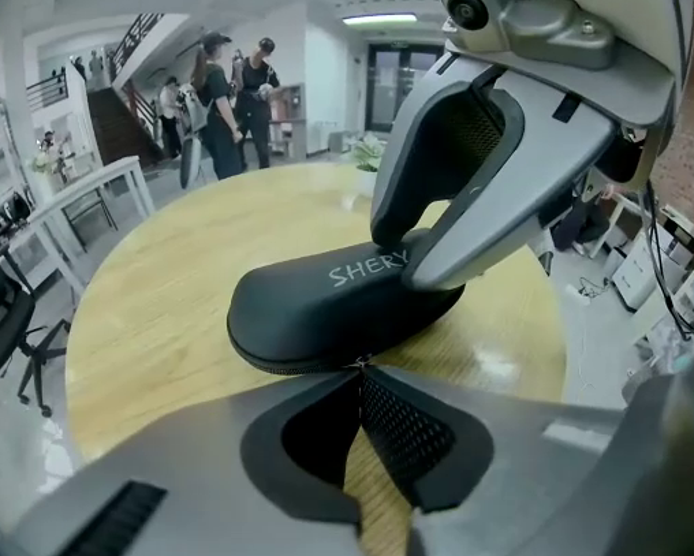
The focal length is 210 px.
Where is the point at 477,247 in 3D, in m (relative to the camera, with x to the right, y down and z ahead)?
(0.052, -0.012, 0.073)

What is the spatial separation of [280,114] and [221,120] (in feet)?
7.813

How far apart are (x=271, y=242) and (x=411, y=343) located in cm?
16.7

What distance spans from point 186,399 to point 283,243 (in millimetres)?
157

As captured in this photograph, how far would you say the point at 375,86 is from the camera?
3.591 metres

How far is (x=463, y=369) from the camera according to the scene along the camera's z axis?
0.367ft

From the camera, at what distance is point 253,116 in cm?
196.6

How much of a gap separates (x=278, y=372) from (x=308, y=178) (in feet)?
1.223

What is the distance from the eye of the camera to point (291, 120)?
123.76 inches

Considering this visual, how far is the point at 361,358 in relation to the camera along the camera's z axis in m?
0.091

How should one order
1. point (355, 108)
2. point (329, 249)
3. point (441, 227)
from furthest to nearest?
point (355, 108) > point (329, 249) > point (441, 227)

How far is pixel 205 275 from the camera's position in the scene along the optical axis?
17.3cm

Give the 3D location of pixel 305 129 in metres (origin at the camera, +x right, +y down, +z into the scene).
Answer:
(-0.791, -2.680, 3.168)

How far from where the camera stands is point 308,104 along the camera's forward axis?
2.952m

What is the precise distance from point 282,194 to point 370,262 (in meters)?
0.271

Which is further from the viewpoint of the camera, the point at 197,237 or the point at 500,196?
the point at 197,237

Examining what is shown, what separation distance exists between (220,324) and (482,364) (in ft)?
0.593

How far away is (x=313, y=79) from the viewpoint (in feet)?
8.999

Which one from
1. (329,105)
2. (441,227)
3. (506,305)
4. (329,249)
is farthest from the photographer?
(329,105)

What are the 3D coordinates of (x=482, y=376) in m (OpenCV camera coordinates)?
(0.083, 0.063, 0.107)

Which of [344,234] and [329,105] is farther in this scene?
[329,105]

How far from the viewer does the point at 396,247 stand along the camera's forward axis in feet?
0.395
